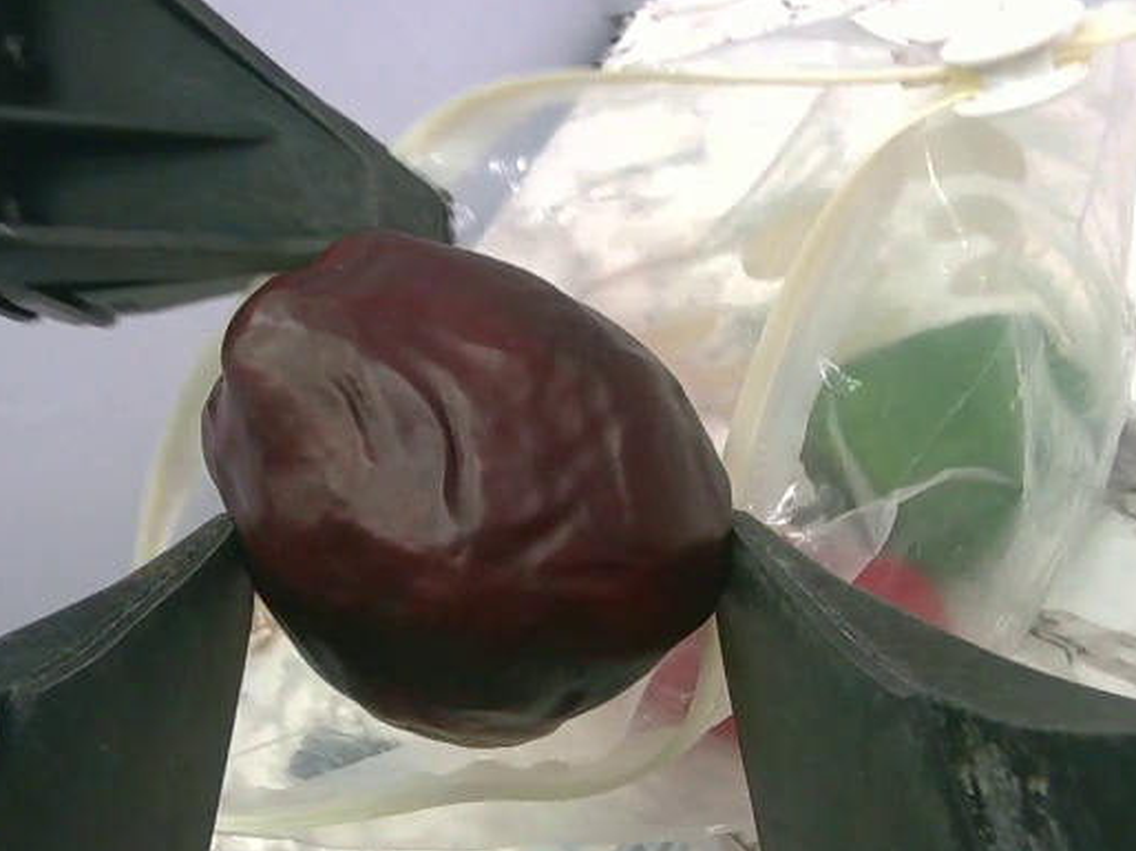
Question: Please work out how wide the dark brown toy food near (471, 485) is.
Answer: 2.6 inches

